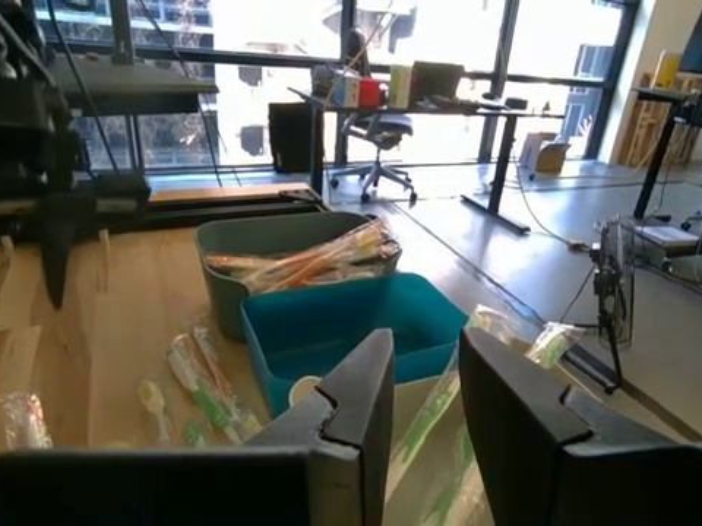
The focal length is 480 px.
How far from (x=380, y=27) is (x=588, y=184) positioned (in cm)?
239.5

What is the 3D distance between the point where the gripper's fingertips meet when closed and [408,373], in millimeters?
257

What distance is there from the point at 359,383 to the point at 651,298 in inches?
110.90

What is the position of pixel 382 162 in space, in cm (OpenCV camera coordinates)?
(26.8, -83.2, 393.9)

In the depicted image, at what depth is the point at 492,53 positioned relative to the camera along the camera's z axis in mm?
4039

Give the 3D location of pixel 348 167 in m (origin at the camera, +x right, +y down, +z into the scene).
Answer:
(-0.010, -0.743, 3.697)

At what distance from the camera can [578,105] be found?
465.7cm

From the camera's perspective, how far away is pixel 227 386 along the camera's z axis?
41.0cm

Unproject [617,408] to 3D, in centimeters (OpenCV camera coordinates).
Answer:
(96.1, 52.5, 162.9)

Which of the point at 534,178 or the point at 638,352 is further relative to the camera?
the point at 534,178

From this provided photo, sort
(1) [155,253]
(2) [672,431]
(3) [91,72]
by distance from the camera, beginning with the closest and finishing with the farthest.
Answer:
1. (1) [155,253]
2. (3) [91,72]
3. (2) [672,431]

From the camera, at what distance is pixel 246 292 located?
1.413ft

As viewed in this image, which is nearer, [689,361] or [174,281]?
[174,281]

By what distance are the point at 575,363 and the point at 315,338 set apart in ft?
5.521

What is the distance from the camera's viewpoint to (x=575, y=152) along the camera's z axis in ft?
16.136

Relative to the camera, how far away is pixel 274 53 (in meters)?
3.462

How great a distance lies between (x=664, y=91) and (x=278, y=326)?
2997 mm

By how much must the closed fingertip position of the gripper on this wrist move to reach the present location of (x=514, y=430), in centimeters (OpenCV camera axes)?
(0.6, 0.7, -3.7)

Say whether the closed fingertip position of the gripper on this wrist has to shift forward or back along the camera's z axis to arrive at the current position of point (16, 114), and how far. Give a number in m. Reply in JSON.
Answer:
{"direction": "forward", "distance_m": 0.189}

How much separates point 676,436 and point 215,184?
3.054m

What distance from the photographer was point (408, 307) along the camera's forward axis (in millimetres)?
489

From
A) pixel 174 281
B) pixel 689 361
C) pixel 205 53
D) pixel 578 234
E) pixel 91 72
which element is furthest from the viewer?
pixel 205 53

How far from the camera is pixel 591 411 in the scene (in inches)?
2.50

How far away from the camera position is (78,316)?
1.633 feet

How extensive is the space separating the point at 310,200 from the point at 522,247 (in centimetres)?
232.8

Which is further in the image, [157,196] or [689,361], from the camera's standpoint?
[689,361]

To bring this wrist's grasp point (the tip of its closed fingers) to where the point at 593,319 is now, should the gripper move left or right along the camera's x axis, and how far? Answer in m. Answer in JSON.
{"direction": "right", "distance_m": 1.114}
